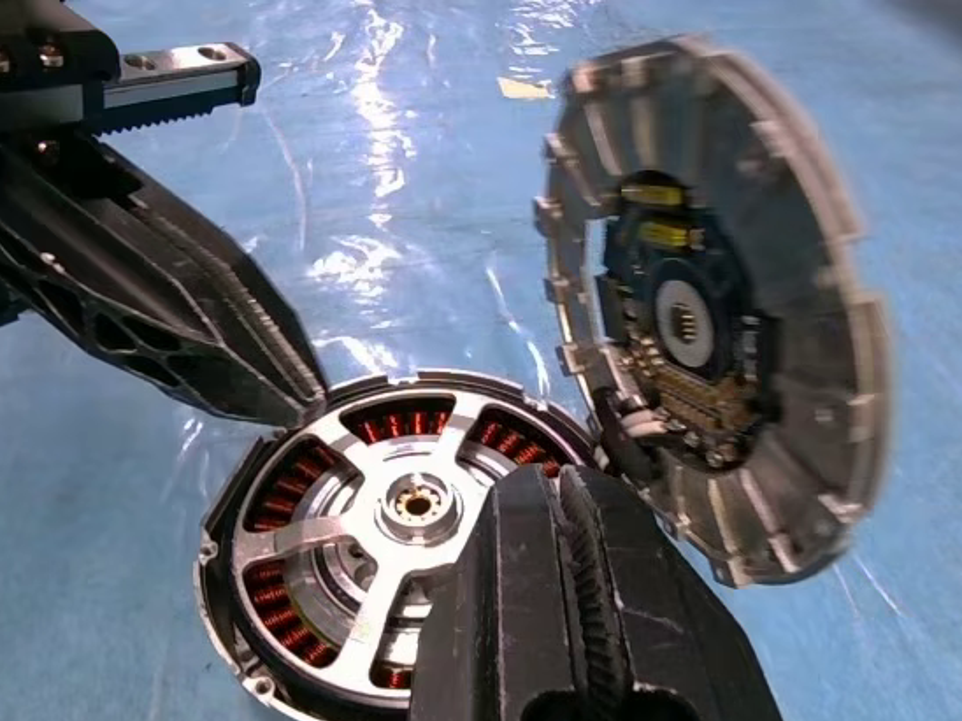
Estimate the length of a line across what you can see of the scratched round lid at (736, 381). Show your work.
Actual size ~ 8.0 cm
Edge pixels: (637, 48), (794, 577)
Size in the image = sqrt((794 - 637)**2 + (577 - 48)**2) = 552 px
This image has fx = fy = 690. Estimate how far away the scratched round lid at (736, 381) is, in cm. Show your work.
Distance from the camera = focal length * actual size / size in the image = 690 * 8.0 / 552 = 10.0 cm
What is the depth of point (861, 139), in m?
0.317
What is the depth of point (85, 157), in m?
0.135
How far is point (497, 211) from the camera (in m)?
0.285
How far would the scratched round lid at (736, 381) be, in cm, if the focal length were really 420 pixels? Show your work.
Distance from the camera = focal length * actual size / size in the image = 420 * 8.0 / 552 = 6.1 cm
